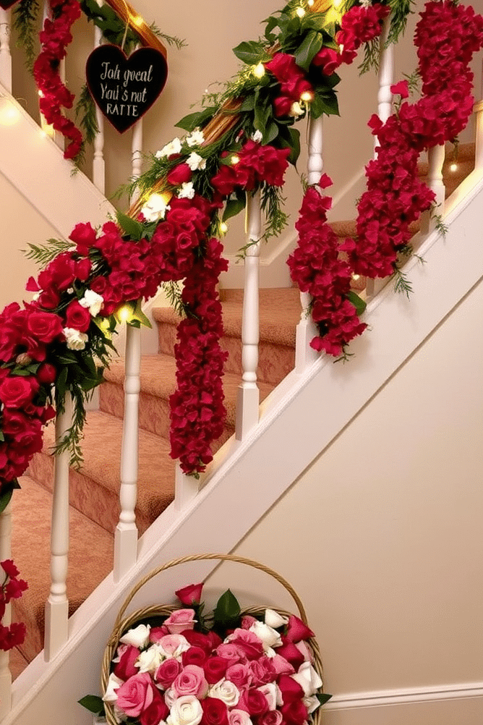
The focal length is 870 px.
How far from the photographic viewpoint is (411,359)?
7.80 feet

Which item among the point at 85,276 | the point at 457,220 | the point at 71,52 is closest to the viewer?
the point at 85,276

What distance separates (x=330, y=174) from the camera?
4.29 m

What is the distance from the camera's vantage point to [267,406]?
2284 mm

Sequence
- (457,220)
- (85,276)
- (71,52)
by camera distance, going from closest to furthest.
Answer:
1. (85,276)
2. (457,220)
3. (71,52)

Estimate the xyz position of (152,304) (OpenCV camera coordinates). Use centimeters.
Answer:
(-40, -26, 385)

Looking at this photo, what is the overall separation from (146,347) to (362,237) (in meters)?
1.66

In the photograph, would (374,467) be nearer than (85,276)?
No

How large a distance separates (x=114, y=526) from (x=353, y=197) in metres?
2.33

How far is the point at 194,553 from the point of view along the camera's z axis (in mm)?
2242

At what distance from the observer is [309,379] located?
7.46ft

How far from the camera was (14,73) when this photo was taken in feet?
12.1

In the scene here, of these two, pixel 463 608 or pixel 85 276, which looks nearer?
pixel 85 276

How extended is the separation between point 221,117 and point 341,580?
4.14 feet

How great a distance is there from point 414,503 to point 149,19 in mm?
2664

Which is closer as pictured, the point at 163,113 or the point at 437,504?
the point at 437,504

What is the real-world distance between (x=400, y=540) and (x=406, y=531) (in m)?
0.03

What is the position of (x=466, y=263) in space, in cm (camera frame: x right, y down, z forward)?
(60, -27, 237)

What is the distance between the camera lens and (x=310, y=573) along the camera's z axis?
7.78 feet

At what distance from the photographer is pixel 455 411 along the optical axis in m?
2.44

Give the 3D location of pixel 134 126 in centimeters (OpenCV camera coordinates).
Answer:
(-47, -104, 381)

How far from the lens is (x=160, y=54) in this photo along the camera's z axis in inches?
146

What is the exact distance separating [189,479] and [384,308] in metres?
0.68
